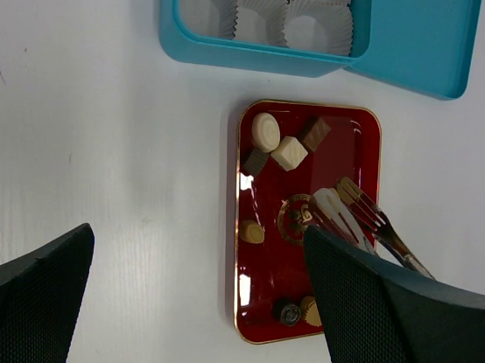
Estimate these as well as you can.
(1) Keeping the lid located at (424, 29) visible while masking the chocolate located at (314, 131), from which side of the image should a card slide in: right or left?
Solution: left
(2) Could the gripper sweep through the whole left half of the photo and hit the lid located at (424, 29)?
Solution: no
